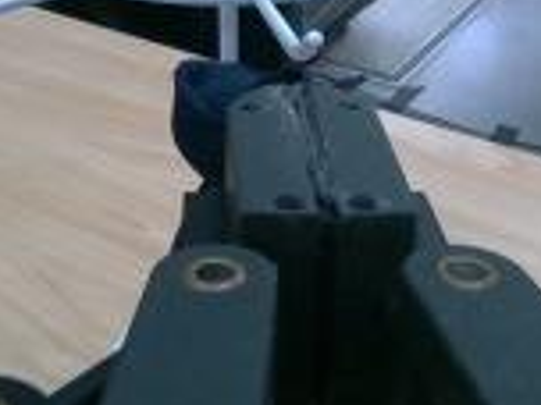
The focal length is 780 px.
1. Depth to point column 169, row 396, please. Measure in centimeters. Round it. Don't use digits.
six centimetres
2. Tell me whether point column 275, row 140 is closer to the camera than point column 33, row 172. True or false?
true
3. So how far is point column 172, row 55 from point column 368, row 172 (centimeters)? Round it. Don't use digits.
fifty-three centimetres
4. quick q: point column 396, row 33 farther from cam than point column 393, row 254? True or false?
true
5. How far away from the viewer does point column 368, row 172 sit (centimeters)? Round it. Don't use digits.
nine centimetres
